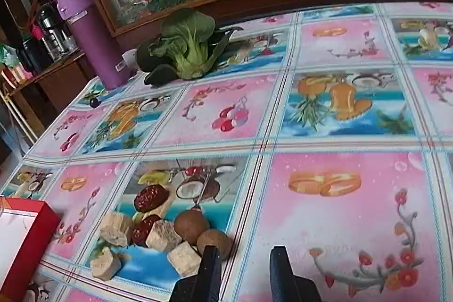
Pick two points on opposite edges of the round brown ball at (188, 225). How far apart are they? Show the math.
True span ≈ 2.2 cm
Edges: (180, 236), (200, 212)
Span in pixels = √((200 - 180)² + (236 - 212)²) = 31 px
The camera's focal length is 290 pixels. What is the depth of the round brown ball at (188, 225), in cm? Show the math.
Distance from the camera = focal length · true span / span in pixels = 290 · 2.2 / 31 = 20.6 cm
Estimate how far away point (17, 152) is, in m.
2.714
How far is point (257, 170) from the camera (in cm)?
24.0
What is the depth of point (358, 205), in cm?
18.9
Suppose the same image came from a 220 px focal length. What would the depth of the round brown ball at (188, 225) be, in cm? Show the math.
Distance from the camera = focal length · true span / span in pixels = 220 · 2.2 / 31 = 15.6 cm
